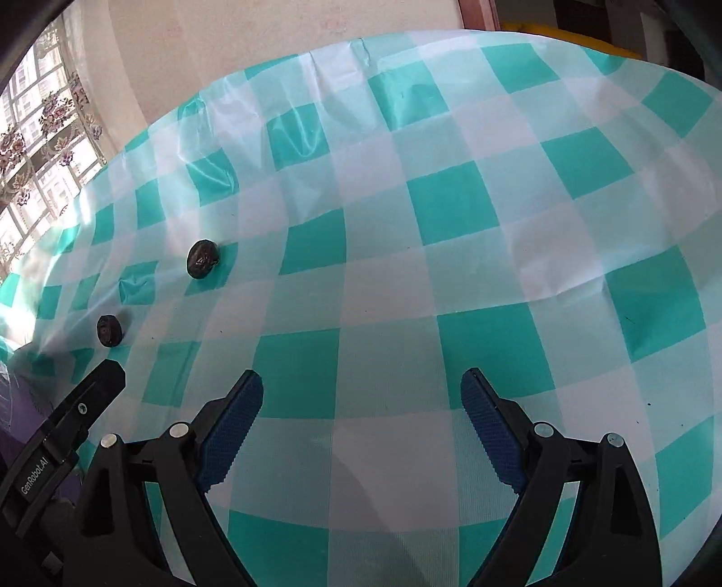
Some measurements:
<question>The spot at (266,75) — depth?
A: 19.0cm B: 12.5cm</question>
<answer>A: 19.0cm</answer>
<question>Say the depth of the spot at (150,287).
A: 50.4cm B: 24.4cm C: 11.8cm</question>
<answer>B: 24.4cm</answer>
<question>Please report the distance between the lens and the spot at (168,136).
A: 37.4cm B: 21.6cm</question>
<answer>B: 21.6cm</answer>
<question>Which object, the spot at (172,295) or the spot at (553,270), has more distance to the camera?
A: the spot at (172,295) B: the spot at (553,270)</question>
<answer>A: the spot at (172,295)</answer>
